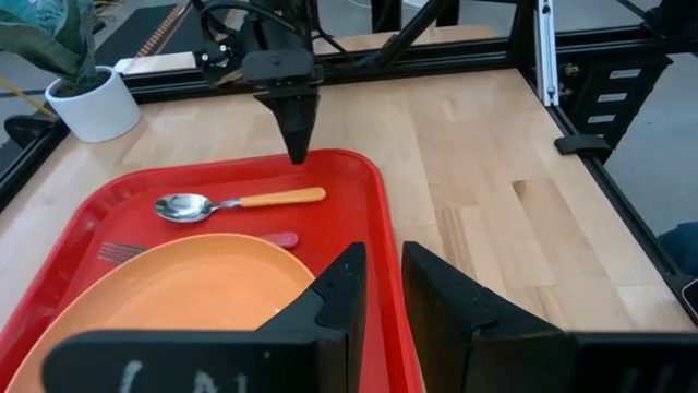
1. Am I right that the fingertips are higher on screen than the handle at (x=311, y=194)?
No
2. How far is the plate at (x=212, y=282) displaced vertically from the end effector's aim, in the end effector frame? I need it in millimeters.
Down: 132 millimetres
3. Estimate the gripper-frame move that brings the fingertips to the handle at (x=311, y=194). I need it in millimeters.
Left: 57 millimetres, down: 76 millimetres, forward: 283 millimetres
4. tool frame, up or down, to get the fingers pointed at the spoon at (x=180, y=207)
Down
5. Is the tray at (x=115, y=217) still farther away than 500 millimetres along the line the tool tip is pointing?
No
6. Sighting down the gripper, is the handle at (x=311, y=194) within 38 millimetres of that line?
No
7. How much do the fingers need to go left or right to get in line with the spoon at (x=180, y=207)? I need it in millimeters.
Left: 209 millimetres
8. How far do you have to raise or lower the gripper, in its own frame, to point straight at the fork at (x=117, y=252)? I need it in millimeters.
Down: 127 millimetres
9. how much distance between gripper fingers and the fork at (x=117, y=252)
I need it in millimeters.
379 millimetres
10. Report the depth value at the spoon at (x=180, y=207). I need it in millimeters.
406 millimetres
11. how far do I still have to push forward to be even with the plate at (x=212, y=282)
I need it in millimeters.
190 millimetres
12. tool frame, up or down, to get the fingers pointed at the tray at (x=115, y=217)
Down
